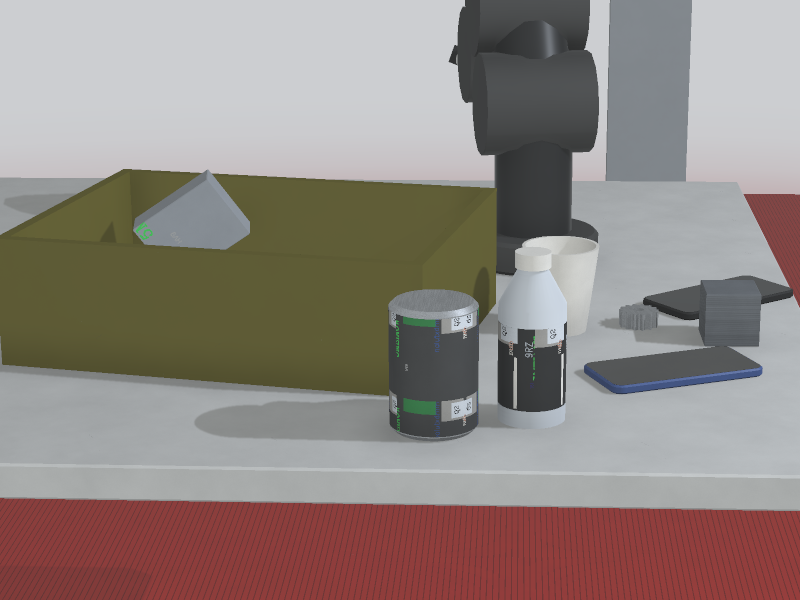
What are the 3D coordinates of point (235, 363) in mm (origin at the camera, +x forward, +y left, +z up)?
(1681, 146, -56)

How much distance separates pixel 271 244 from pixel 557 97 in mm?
336

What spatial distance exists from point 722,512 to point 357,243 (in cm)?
185.3

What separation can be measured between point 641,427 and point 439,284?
0.229 metres

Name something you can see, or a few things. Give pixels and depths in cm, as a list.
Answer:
- cube [729, 313]: 176.9 cm
- can [433, 364]: 152.0 cm

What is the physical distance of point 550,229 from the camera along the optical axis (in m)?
2.033

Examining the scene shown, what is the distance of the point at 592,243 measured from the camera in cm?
182.4

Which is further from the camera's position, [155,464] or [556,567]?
[556,567]

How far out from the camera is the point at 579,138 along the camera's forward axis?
78.92 inches

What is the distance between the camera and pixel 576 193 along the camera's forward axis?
2.388 metres

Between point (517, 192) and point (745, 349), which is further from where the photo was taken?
point (517, 192)

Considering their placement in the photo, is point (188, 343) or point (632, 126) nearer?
point (188, 343)

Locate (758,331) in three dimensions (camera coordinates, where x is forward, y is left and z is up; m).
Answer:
(1.772, -0.336, -0.030)

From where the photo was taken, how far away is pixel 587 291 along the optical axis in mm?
1805

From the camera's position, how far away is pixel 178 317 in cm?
168.3

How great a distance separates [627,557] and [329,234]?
1635mm

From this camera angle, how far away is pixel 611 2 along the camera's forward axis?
393.6 cm

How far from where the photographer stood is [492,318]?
1.871 metres
